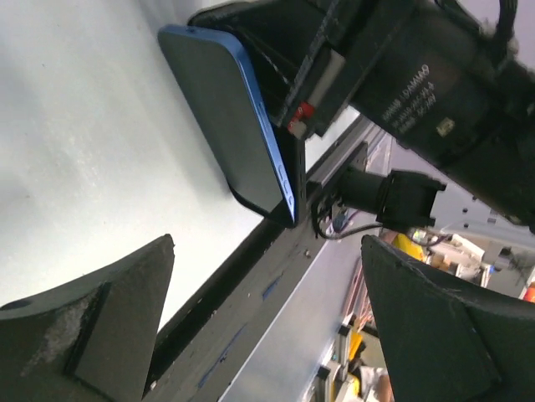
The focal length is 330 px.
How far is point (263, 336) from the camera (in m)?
0.425
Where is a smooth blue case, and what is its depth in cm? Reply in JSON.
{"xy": [269, 146], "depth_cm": 18.8}
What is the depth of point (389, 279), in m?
0.112
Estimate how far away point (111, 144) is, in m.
0.180
